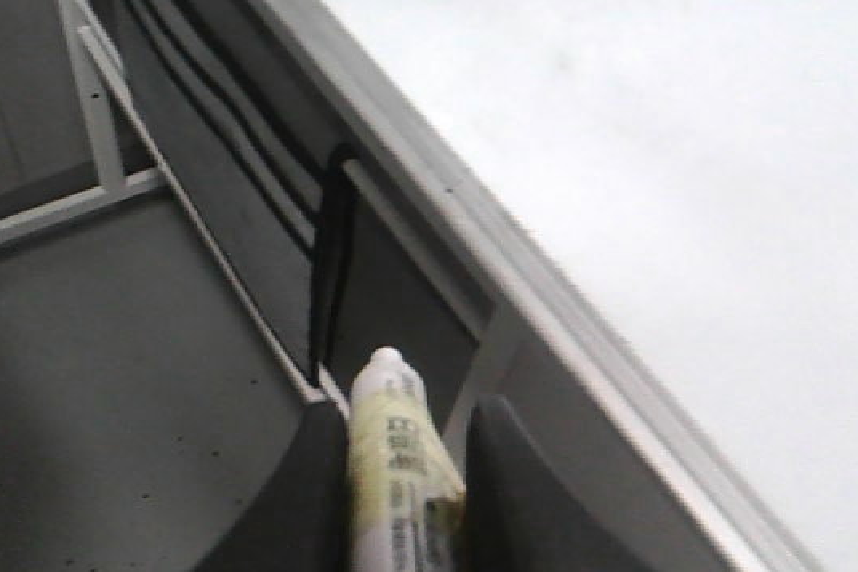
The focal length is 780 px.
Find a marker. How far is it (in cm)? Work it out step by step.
Location: (397, 483)
Edges: (349, 498), (463, 498)
Apparent size = 463 - 349 = 114 px
Physical size ≈ 1.3 cm
Depth = focal length * physical size / apparent size = 780 * 1.3 / 114 = 8.9 cm
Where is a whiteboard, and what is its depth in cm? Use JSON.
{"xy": [658, 122], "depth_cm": 26.0}
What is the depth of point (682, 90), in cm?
25.8
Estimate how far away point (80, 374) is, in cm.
114.6
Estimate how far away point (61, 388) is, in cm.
112.9
